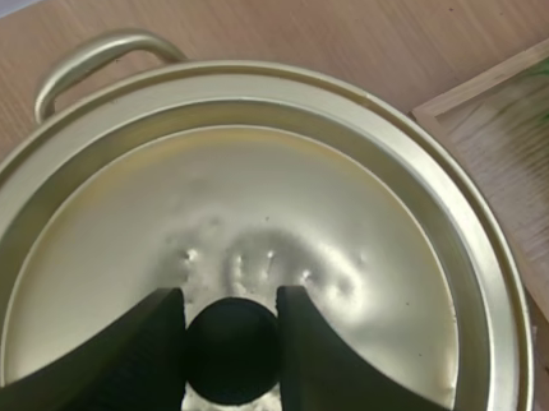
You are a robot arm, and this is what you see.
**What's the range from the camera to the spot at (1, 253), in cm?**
I'd say 14.1 cm.

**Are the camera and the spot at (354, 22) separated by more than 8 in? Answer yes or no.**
yes

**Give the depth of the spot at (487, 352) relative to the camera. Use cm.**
Its depth is about 15.4 cm.

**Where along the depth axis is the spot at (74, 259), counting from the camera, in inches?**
It's about 5.8 in away.

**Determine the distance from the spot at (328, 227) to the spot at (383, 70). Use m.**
Roughly 0.128 m.

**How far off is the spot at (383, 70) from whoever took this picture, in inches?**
Roughly 10.0 in from the viewpoint.

